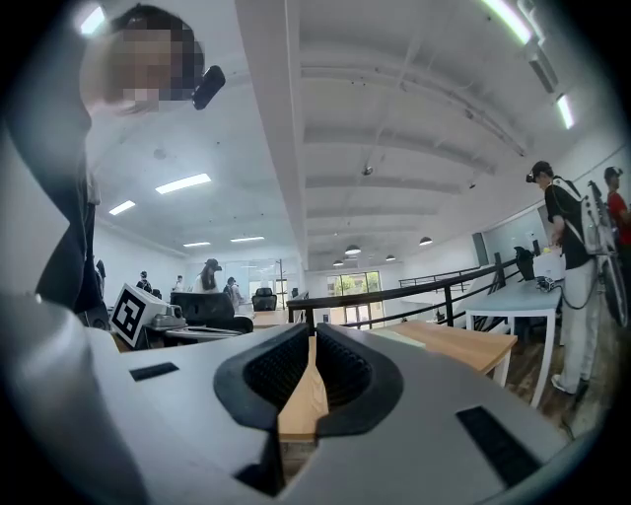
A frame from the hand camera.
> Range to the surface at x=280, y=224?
It's roughly 585.0 centimetres from the lens.
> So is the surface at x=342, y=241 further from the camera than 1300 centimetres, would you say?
no
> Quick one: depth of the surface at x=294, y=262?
It's roughly 674.5 centimetres from the lens.
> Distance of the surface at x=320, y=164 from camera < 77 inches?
no
